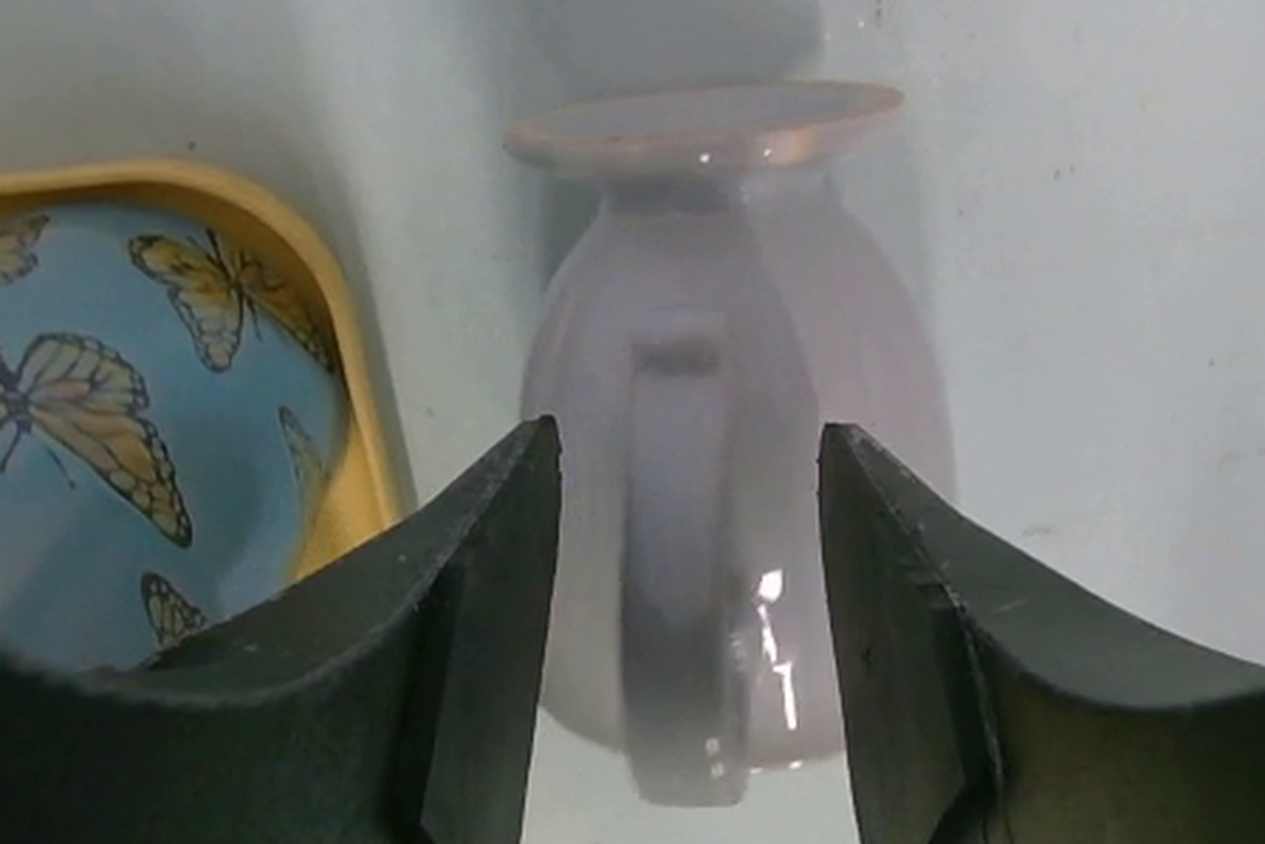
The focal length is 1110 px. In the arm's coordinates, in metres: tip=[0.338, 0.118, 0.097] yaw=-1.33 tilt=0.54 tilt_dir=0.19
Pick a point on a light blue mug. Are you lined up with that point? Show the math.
Light blue mug: pixel (57, 444)
Where the gripper would land: (687, 443)
Error right in the picture ≈ -0.079 m
Error up in the picture ≈ 0.006 m
Picture right, in the arm's axes = (cos(yaw), sin(yaw)) = (cos(-1.33), sin(-1.33)) = (0.238, -0.971)
Picture up, in the arm's axes = (-sin(yaw), cos(yaw)) = (0.971, 0.238)
Move = error right × picture right + error up × picture up = -0.079 × (0.238, -0.971) + 0.006 × (0.971, 0.238) = (-0.013, 0.078) m
Target = tip + move = (0.338, 0.118) + (-0.013, 0.078) = (0.325, 0.196) m
Length of the move = √((-0.013)² + 0.078²) = 0.079 m
Lined up (within 0.02 m)? 0.079 ≥ 0.02, so no
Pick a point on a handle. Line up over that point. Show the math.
Handle: pixel (679, 633)
Where the gripper would land: (687, 443)
Error right in the picture ≈ -0.001 m
Error up in the picture ≈ -0.022 m
Picture right, in the arm's axes = (cos(yaw), sin(yaw)) = (cos(-1.33), sin(-1.33)) = (0.238, -0.971)
Picture up, in the arm's axes = (-sin(yaw), cos(yaw)) = (0.971, 0.238)
Move = error right × picture right + error up × picture up = -0.001 × (0.238, -0.971) + (-0.022) × (0.971, 0.238) = (-0.022, -0.004) m
Target = tip + move = (0.338, 0.118) + (-0.022, -0.004) = (0.316, 0.114) m
Length of the move = √((-0.022)² + (-0.004)²) = 0.022 m
Already lined up (within 0.02 m)? 0.022 ≥ 0.02, so no
